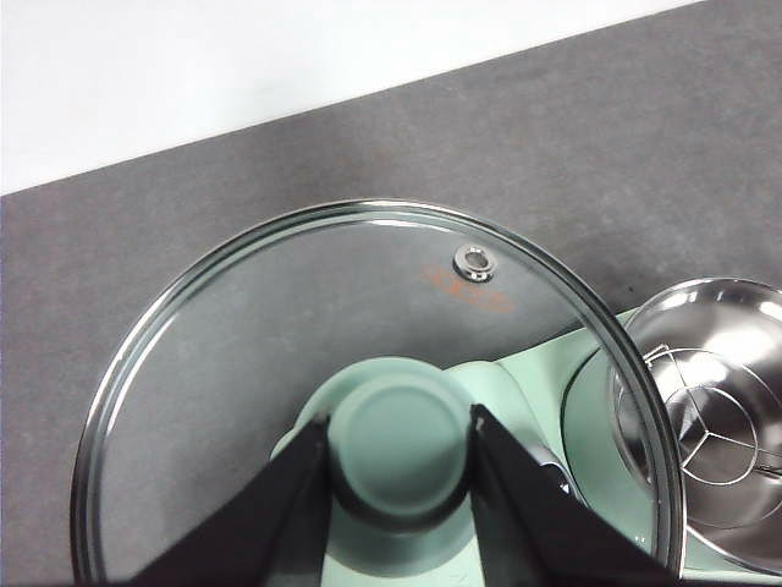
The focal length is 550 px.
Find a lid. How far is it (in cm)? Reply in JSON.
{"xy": [262, 339], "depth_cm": 16.6}
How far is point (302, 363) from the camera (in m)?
0.167
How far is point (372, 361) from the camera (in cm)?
12.0
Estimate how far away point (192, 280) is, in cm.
15.7
